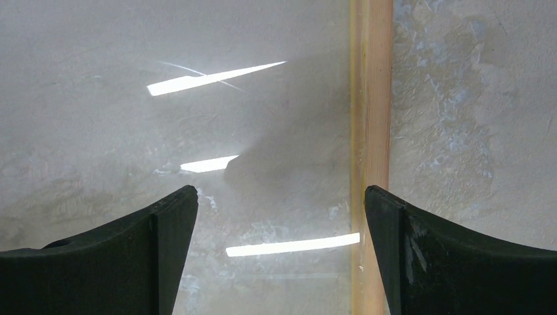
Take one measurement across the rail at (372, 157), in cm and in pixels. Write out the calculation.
True size: about 2.6 cm
Opposite edges: (350, 157), (389, 157)
Size in the image = 389 - 350 = 39 px
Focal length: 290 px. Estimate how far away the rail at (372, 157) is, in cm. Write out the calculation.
Depth = focal length * true size / size in the image = 290 * 2.6 / 39 = 19.3 cm
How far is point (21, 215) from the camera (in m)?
0.218
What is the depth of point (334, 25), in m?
0.171
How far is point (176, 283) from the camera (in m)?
0.121
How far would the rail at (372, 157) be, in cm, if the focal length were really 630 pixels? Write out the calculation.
Depth = focal length * true size / size in the image = 630 * 2.6 / 39 = 42.0 cm
